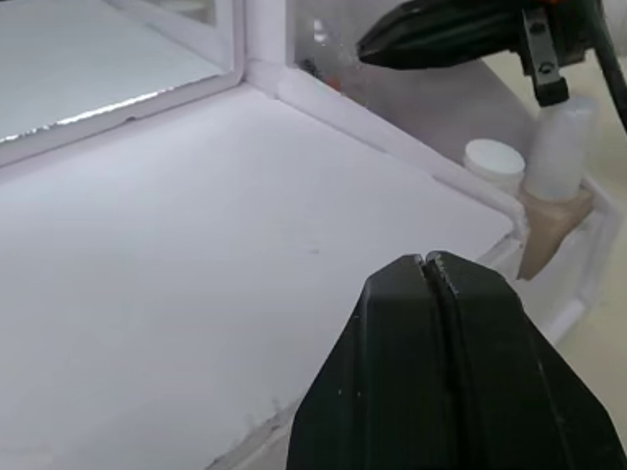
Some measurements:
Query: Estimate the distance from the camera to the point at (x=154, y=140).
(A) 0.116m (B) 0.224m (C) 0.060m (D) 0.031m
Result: B
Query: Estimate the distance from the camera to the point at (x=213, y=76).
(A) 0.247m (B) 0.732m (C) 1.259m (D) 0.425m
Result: A
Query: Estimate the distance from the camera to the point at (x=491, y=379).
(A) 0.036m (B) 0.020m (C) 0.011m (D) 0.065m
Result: D
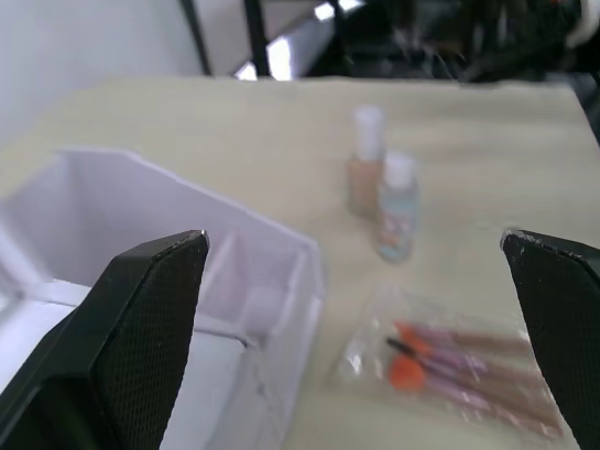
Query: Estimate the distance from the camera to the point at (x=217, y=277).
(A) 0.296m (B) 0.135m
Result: A
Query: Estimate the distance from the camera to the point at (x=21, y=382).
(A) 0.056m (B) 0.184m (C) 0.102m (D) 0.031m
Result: A
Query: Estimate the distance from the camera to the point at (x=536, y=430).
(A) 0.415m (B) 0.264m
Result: B
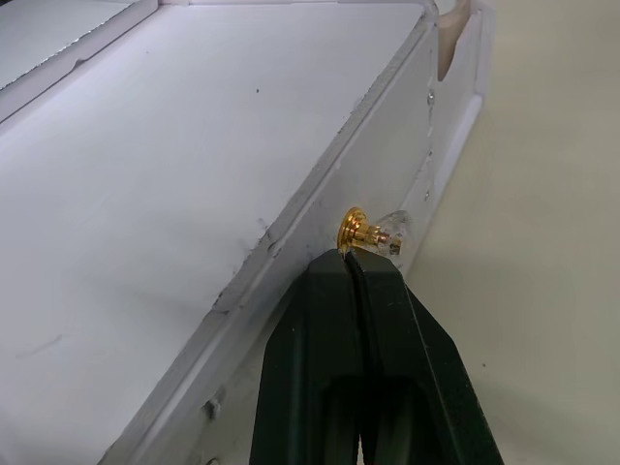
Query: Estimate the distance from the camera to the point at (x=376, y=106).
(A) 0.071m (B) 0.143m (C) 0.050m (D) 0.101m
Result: D
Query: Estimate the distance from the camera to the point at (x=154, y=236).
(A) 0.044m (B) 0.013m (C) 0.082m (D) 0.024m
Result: C
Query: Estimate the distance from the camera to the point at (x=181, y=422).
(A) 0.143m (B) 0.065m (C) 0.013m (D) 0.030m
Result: B
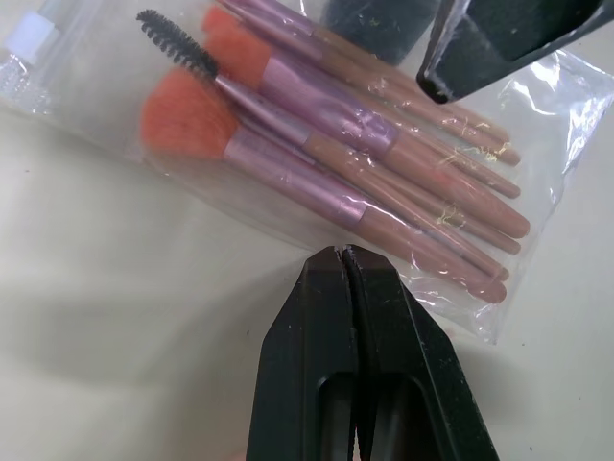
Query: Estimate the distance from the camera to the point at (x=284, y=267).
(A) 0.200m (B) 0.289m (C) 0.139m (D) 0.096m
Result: D
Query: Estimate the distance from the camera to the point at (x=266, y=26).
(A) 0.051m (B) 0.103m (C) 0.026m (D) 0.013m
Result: B
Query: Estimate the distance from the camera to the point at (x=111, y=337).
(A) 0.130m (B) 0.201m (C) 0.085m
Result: C
